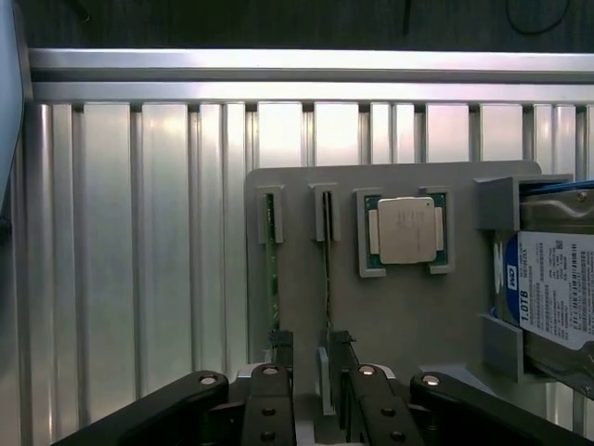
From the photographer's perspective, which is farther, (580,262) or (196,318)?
(196,318)

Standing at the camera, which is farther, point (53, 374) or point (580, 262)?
point (53, 374)

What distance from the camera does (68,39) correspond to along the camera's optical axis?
107.3cm

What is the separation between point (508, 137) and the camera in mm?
261

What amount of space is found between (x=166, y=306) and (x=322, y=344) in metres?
0.111

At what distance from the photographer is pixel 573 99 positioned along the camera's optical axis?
0.864ft

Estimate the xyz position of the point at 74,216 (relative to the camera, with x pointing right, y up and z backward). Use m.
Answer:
(-0.153, 0.007, -0.250)

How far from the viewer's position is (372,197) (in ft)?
0.791

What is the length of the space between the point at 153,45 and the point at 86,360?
1.082 metres

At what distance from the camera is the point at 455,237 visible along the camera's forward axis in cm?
25.3

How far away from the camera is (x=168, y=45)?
3.560ft

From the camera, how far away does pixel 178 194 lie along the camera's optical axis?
9.99 inches

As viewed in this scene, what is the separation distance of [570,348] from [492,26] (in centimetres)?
127.8

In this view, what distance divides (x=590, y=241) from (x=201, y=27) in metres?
1.180

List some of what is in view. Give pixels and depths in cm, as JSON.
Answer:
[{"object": "hard drive", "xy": [557, 289], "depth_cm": 19.2}, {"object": "grey holder plate", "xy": [297, 307], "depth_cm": 24.9}, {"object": "CPU", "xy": [406, 230], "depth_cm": 23.8}]

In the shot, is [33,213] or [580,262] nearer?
[580,262]

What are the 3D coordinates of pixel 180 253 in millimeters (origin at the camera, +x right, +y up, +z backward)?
(-80, -18, -254)

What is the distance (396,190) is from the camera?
0.825 feet
